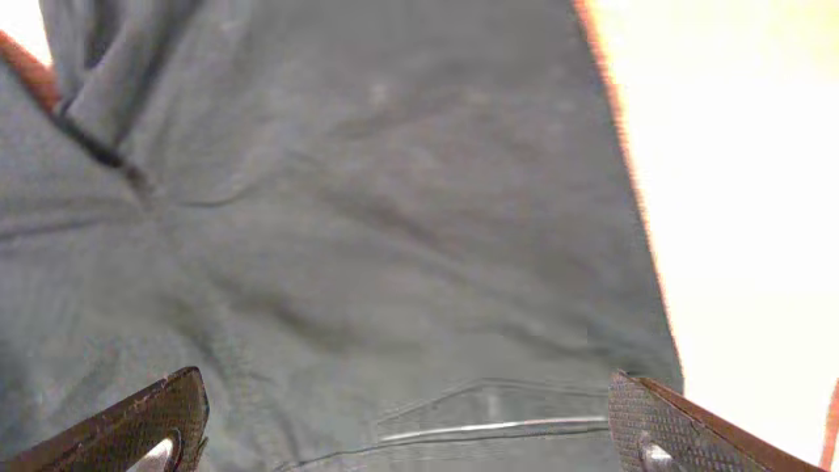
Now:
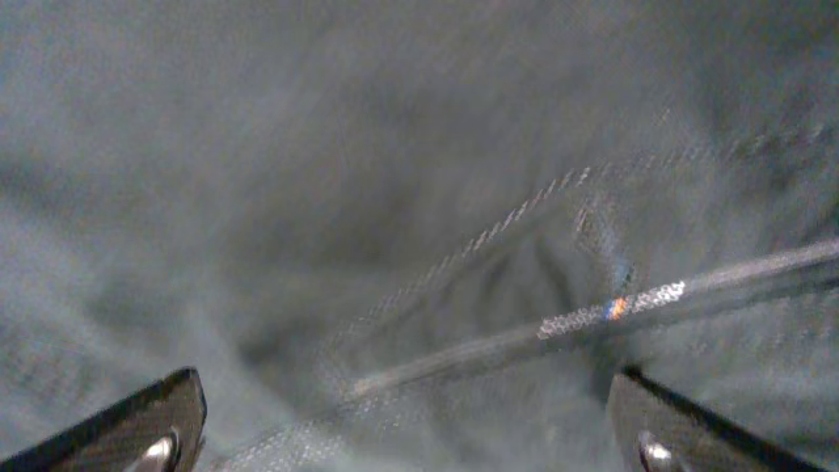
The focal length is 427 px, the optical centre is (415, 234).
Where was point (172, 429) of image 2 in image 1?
on the gripper
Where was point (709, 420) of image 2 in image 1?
on the gripper
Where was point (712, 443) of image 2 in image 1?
on the gripper
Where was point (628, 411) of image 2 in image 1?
on the gripper
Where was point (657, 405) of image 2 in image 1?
on the gripper
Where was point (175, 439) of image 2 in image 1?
on the gripper
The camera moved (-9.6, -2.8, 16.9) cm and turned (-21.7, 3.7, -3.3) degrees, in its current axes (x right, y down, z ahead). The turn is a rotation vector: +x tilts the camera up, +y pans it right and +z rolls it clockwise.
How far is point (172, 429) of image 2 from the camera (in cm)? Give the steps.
In image 1: it moves with the camera, so can't triangulate
Estimated depth ~ 8.1 cm
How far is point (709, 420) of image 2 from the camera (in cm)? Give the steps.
In image 1: it moves with the camera, so can't triangulate
Estimated depth ~ 6.9 cm
